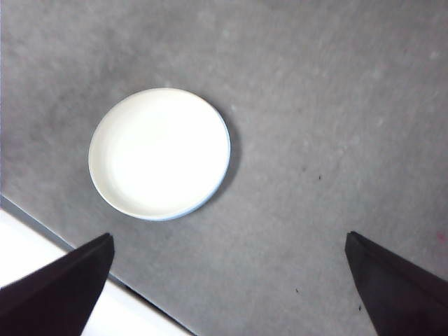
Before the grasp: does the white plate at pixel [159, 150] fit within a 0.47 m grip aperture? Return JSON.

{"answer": true}

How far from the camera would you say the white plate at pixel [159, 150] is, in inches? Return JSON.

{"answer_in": 18.7}

